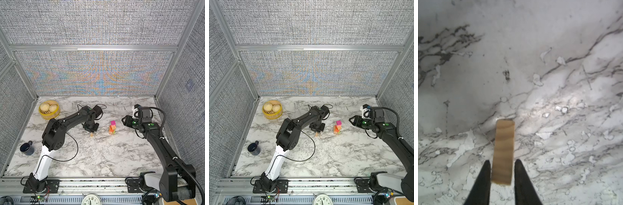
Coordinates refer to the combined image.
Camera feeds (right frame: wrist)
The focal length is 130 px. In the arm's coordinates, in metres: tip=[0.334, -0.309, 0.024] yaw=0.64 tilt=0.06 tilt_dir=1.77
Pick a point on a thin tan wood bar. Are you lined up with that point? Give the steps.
Thin tan wood bar: pixel (503, 147)
Spot straight below the gripper: (501, 167)
Error right in the picture ~ 0.001 m
Error up in the picture ~ 0.015 m
Picture right, in the arm's axes = (cos(yaw), sin(yaw)) = (cos(0.64), sin(0.64)) = (0.802, 0.597)
Picture up, in the arm's axes = (-sin(yaw), cos(yaw)) = (-0.597, 0.802)
Move = error right * picture right + error up * picture up = 0.001 * (0.802, 0.597) + 0.015 * (-0.597, 0.802) = (-0.008, 0.013) m
Goal = tip + move = (0.334, -0.309) + (-0.008, 0.013) = (0.326, -0.296) m
Length of the move = sqrt((-0.008)**2 + 0.013**2) = 0.015 m
Lined up (within 0.02 m)? 0.015 < 0.02, so yes
